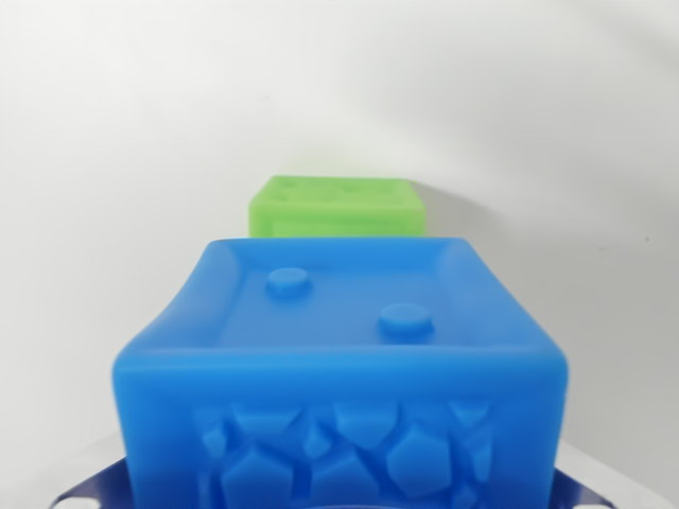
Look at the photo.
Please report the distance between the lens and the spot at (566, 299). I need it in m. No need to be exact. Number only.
0.22

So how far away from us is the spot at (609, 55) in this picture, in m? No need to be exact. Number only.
0.20

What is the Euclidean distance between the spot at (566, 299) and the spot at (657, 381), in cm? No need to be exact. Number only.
6

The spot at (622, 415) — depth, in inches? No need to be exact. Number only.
9

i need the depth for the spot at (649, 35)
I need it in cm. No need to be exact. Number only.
19

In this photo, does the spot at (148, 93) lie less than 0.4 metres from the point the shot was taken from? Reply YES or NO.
YES

